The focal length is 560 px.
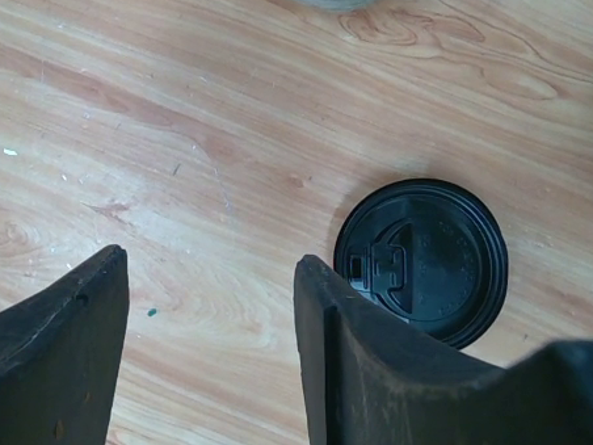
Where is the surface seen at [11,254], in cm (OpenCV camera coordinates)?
(-17.8, 2.0, 33.4)

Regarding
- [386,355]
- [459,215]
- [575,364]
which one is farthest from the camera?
[459,215]

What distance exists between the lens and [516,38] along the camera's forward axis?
33.0 cm

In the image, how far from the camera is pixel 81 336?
0.328 feet

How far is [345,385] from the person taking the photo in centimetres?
8.0

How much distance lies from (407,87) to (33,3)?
23.2 centimetres

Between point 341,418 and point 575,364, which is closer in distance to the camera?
point 575,364

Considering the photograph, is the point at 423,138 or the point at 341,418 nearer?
the point at 341,418

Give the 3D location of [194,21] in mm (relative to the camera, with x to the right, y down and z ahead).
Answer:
(-61, -120, 326)

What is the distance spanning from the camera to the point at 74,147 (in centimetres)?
33.0

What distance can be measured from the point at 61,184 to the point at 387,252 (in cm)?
19.8

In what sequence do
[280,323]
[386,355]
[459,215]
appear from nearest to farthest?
[386,355] < [459,215] < [280,323]

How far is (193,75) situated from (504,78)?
0.179m

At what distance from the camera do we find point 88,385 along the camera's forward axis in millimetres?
107

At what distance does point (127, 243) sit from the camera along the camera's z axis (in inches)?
13.21

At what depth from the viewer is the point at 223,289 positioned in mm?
339

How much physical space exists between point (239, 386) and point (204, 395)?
23 mm

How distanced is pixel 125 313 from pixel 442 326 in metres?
0.221

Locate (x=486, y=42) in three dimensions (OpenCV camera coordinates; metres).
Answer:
(0.107, -0.103, 0.330)

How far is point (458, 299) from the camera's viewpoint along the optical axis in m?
0.323

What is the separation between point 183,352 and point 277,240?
89 mm

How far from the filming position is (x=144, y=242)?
0.335m
